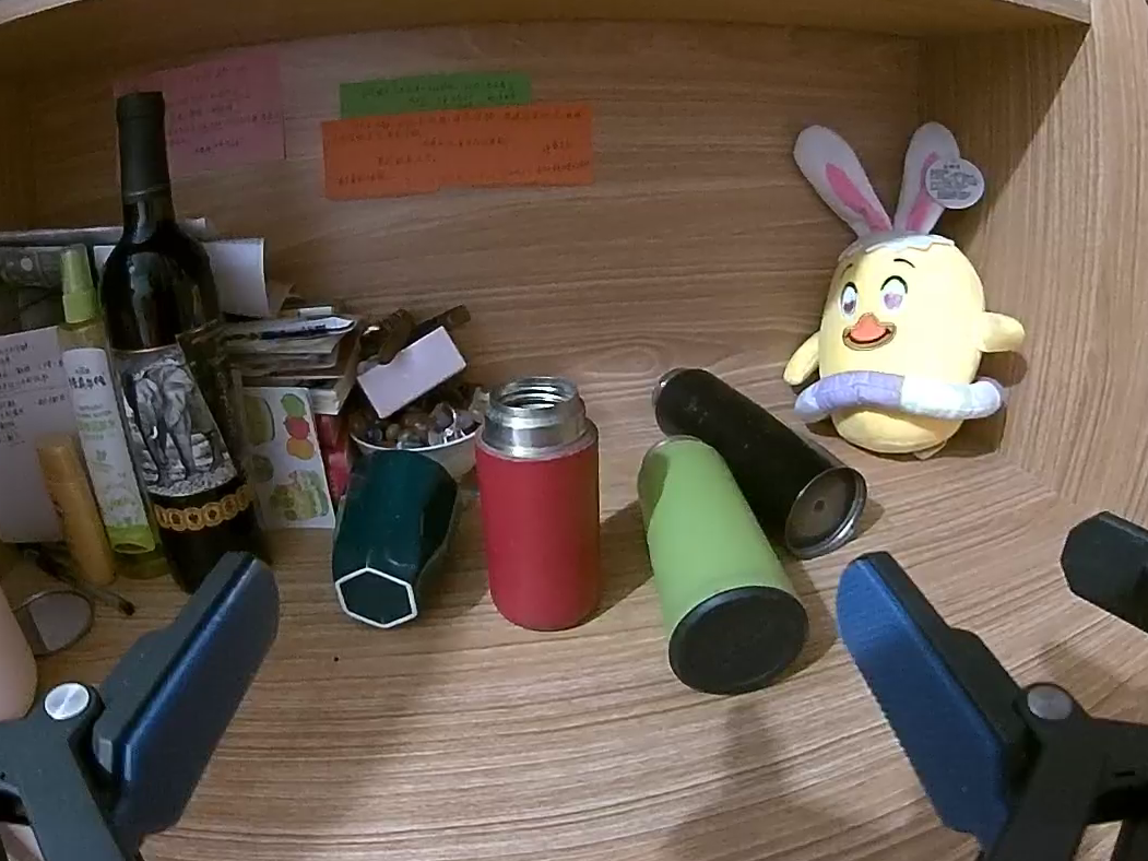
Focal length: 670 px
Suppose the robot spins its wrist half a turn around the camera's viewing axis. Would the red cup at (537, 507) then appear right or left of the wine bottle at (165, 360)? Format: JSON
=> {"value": "left"}
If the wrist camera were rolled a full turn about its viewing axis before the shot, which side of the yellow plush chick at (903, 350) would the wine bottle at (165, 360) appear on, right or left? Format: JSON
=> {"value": "left"}
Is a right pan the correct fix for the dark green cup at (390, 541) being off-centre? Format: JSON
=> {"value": "no"}
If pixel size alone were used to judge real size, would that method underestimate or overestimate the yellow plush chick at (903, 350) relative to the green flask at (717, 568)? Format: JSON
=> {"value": "underestimate"}
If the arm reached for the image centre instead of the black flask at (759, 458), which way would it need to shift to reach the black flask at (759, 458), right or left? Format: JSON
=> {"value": "right"}
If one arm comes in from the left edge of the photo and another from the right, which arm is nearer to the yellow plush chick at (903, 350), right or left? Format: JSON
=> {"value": "right"}
